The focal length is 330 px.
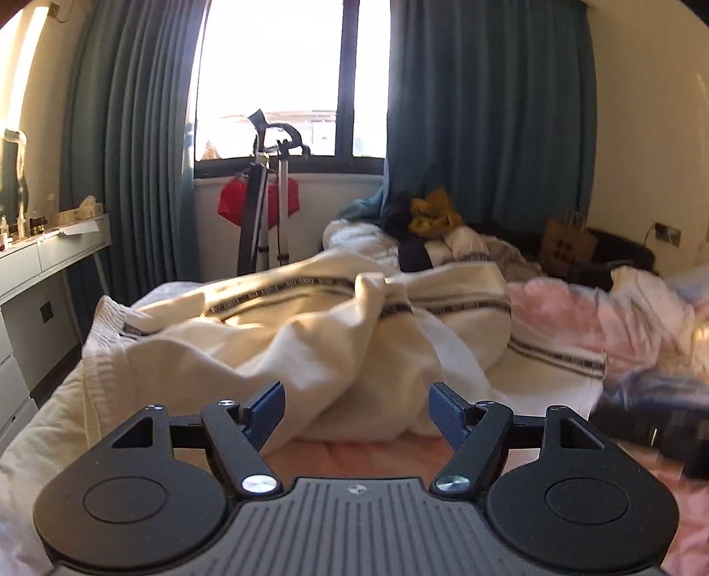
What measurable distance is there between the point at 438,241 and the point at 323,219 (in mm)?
633

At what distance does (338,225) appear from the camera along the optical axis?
1.372 meters

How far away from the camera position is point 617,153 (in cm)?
139.7

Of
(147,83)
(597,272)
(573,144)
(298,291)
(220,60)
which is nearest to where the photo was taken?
(298,291)

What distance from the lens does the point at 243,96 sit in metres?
1.468

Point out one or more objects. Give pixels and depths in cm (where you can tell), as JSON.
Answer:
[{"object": "pink cotton bed sheet", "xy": [368, 457], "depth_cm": 29.5}, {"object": "bright window", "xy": [275, 67]}]

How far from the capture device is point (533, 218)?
1746 mm

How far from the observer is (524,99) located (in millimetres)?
1479

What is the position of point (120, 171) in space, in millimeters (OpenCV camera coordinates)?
(-1256, -719, 1292)

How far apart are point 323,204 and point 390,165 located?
1.272 ft

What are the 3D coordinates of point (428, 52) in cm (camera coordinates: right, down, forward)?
(34.1, -127.3, 126.3)

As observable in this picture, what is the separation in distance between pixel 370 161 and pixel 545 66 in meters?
1.323

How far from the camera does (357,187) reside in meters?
1.603

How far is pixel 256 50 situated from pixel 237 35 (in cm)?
17.0

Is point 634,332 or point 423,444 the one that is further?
point 634,332

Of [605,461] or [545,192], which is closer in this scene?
[605,461]

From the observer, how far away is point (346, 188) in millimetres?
1598

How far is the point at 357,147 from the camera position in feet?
5.456
